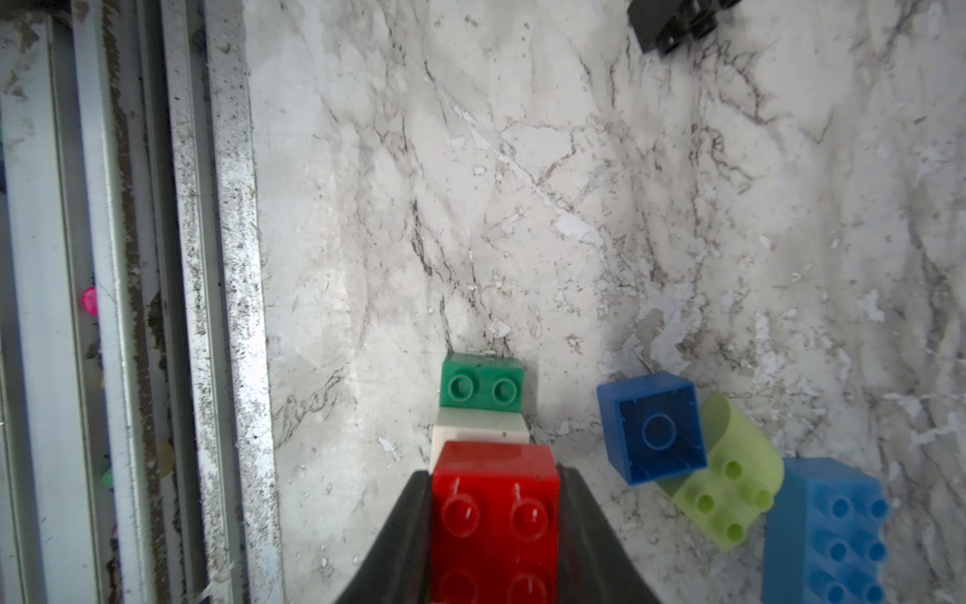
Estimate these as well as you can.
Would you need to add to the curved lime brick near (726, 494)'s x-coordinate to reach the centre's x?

no

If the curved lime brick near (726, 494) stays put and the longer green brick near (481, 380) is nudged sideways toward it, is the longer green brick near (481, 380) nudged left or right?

right

